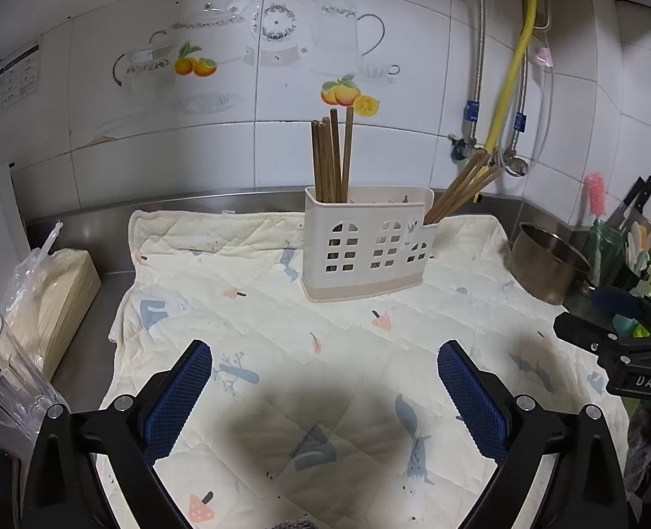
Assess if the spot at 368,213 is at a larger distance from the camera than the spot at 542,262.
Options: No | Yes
No
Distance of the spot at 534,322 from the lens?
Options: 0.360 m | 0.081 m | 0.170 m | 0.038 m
0.360 m
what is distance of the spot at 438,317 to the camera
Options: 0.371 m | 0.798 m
0.371 m
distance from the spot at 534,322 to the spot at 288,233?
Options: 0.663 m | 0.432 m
0.432 m
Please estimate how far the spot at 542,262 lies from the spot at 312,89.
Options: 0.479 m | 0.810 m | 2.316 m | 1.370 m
0.479 m
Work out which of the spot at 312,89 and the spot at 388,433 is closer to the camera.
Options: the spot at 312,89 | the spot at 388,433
the spot at 388,433
